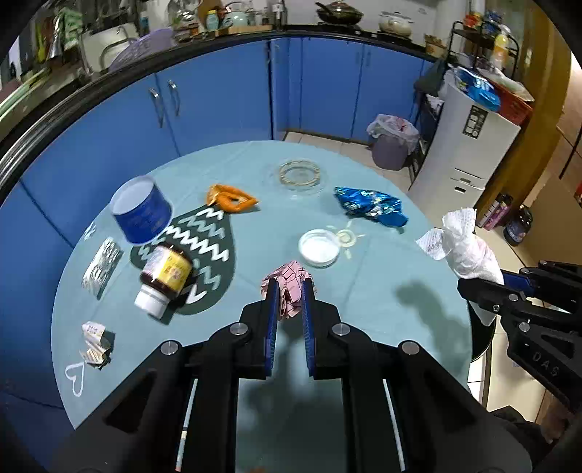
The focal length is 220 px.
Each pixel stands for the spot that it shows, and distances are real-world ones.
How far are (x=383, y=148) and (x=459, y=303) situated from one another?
1262 mm

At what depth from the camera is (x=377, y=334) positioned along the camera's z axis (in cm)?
17.7

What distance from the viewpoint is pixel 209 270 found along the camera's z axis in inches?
8.70

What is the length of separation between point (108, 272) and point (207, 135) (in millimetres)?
567

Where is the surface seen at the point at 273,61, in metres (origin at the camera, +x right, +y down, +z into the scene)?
(-0.084, -0.858, 0.877)

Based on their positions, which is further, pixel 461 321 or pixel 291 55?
pixel 291 55

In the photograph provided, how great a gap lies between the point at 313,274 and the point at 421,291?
0.12 m

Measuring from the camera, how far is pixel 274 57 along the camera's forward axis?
0.87m

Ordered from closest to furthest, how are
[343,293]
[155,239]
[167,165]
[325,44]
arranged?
[343,293] → [155,239] → [167,165] → [325,44]

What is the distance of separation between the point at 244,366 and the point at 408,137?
139.5 cm

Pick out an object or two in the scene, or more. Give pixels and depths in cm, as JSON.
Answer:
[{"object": "blue wrapper", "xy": [371, 206], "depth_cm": 24.8}, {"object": "crumpled pink paper", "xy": [287, 282], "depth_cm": 13.2}, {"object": "round counter", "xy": [364, 291], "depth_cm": 20.4}]

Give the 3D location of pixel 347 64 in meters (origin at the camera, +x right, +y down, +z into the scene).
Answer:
(0.342, -1.021, 1.041)

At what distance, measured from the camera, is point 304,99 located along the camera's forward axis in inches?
52.17

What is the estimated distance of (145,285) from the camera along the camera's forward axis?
0.17m

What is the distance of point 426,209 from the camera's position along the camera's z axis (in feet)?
3.22

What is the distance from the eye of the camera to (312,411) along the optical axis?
0.14 m

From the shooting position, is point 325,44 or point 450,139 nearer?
point 450,139

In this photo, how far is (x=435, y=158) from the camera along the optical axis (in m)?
0.81
